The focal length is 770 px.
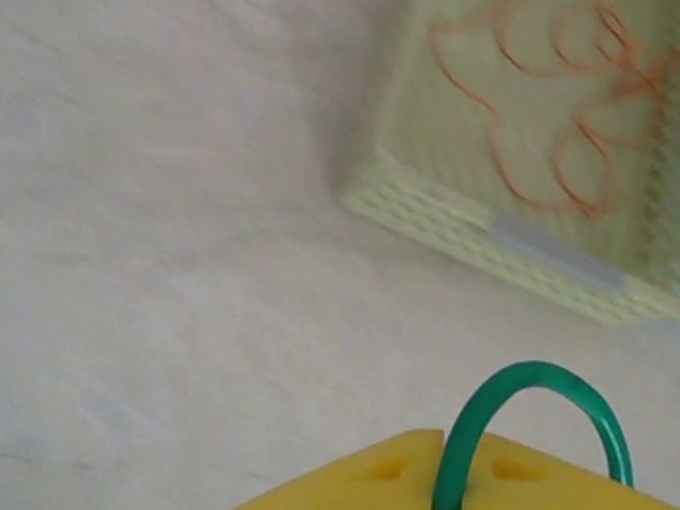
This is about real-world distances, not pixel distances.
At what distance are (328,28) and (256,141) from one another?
0.085 meters

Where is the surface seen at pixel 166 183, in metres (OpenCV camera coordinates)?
(-0.083, -0.035, 0.383)

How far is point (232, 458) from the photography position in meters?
0.366

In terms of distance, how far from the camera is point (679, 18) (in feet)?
1.683

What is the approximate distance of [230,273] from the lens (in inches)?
15.17

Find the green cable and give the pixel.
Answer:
(532,372)

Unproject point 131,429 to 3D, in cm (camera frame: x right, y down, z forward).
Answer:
(-8.9, 7.5, 35.5)

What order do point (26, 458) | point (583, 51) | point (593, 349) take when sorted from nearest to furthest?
point (26, 458) → point (593, 349) → point (583, 51)

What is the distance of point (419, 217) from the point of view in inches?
15.28

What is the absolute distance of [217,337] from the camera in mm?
376

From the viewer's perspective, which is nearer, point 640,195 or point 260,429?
point 260,429

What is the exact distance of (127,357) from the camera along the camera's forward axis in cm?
36.0

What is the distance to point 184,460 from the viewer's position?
359mm

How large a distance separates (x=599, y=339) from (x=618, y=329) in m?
0.017

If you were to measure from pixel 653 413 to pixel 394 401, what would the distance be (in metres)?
0.174

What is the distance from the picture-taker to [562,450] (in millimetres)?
428

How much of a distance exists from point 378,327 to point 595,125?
21.0cm

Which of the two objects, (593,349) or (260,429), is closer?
(260,429)
